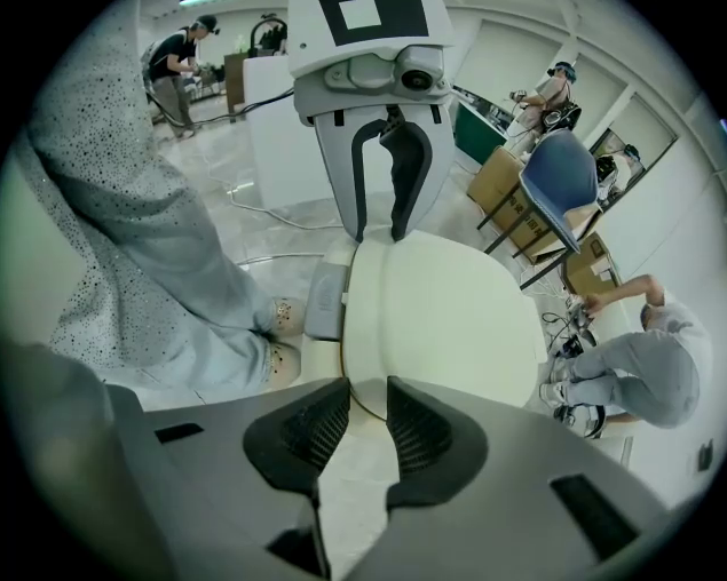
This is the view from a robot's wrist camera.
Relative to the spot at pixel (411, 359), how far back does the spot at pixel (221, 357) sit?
0.153 m
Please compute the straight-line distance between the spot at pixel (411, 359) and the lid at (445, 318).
0.049 m
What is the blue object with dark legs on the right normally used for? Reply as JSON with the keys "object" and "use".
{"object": "chair", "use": "sitting on"}
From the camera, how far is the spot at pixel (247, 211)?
0.666 m
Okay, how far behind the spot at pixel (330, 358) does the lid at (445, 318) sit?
0.021 m
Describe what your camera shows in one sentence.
Two grippers face each other around a rounded, cream-coloured seat or lid, with a person in pale, speckled trousers standing on the left and several other people busy around the room.
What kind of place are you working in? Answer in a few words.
A bright indoor workspace
